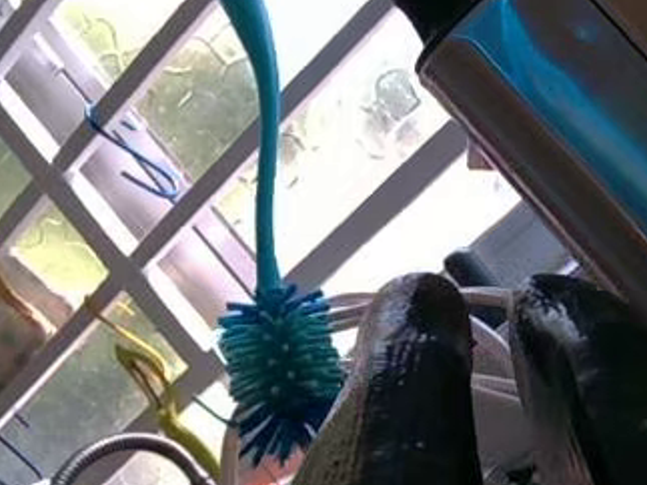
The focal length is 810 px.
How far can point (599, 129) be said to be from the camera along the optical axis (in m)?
0.200

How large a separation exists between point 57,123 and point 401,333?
2.222 ft

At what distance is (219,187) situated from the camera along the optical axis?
2.070ft

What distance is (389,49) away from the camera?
570 millimetres

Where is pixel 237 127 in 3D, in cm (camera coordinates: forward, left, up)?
(64.6, 6.9, 9.3)

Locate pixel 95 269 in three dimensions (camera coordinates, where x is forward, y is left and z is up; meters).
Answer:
(0.696, 0.195, -0.023)

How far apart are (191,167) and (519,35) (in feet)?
1.615

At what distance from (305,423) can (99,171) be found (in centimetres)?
37.1

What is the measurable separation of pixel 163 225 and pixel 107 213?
0.055 metres

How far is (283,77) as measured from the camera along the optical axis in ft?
1.928

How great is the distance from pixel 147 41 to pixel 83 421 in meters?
0.345

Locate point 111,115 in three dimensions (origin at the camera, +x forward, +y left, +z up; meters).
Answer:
(0.660, 0.172, 0.104)

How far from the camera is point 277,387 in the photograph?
393mm

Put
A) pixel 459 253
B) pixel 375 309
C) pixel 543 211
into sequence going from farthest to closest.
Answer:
pixel 459 253
pixel 543 211
pixel 375 309

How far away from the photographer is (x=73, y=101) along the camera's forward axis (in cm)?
71.5

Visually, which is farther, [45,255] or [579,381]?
[45,255]

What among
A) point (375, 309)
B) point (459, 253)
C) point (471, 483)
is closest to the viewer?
point (471, 483)

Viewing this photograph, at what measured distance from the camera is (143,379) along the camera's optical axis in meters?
0.669

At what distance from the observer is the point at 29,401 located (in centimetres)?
74.6

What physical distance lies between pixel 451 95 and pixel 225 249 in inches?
18.62

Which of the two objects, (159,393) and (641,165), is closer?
(641,165)

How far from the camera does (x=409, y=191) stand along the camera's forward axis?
568 mm

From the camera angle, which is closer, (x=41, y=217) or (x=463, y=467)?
(x=463, y=467)
